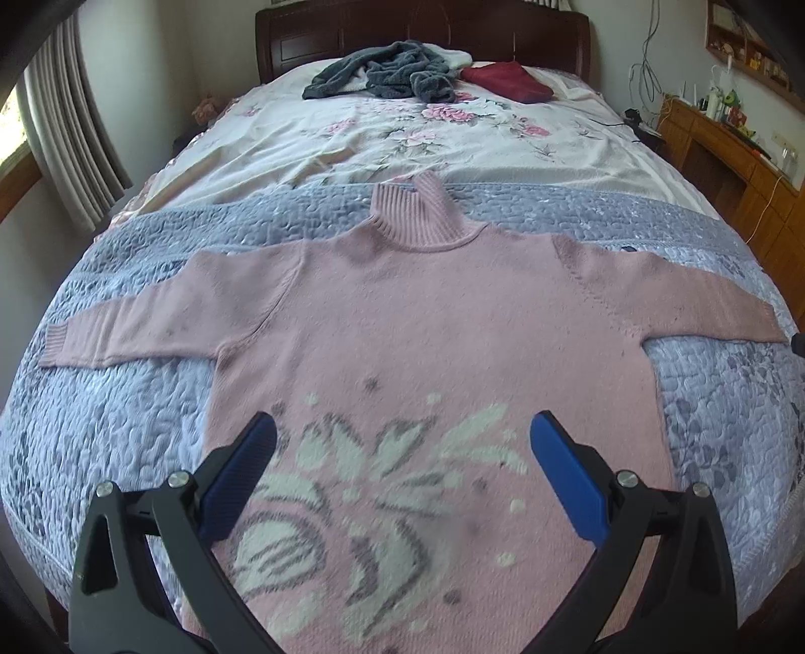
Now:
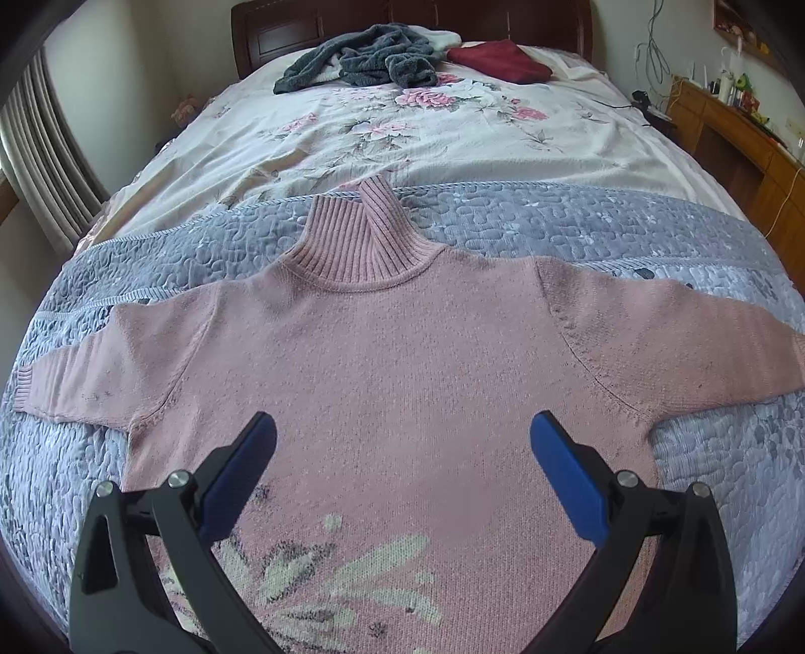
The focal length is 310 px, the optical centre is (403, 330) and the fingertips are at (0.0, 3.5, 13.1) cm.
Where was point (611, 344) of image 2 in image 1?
[608, 289]
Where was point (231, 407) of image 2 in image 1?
[331, 327]
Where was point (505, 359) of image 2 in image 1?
[538, 294]
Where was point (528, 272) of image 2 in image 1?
[547, 243]
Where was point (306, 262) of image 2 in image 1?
[383, 228]
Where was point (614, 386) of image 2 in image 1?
[614, 314]
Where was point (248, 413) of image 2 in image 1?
[349, 330]
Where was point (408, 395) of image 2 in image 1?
[476, 314]
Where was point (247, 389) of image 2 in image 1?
[344, 314]
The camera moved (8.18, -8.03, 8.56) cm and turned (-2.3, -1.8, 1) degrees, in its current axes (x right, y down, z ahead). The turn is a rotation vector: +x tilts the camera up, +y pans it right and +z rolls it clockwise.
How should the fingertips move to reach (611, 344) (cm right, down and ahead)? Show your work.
Match in image 1: (608, 289)
Lens distortion: too large to triangulate
Depth ≈ 22.6 cm
Right of the camera ≈ 18.1 cm
Down from the camera ≈ 1.2 cm
Offset = (right, down, depth) − fingertips = (18.1, 1.2, 22.6) − (0.0, 3.5, 13.1) = (18.1, -2.3, 9.5) cm
If I closed now, would that point be between the fingertips? no
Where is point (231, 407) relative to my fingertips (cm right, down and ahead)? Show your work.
Match in image 1: (331, 327)
Lens distortion: too large to triangulate
Depth ≈ 22.5 cm
Right of the camera ≈ -14.5 cm
Down from the camera ≈ 6.4 cm
Offset = (right, down, depth) − fingertips = (-14.5, 6.4, 22.5) − (0.0, 3.5, 13.1) = (-14.5, 2.9, 9.4) cm
If I closed now, would that point be between the fingertips? no
